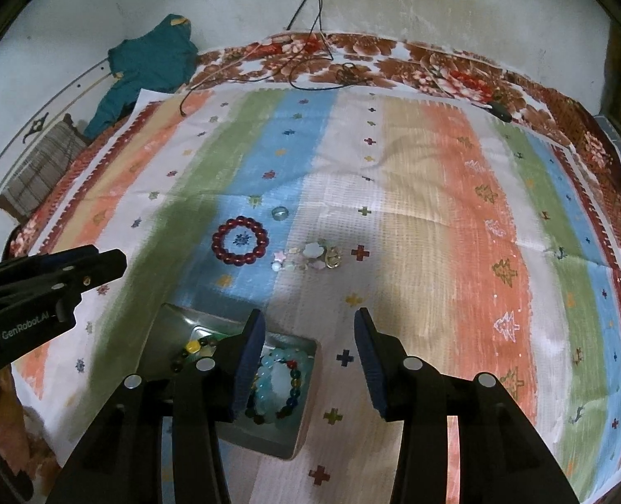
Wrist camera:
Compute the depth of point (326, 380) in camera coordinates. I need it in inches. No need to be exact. 8in.
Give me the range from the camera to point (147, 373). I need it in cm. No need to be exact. 17cm.
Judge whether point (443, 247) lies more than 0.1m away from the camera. Yes.
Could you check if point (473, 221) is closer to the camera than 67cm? Yes.
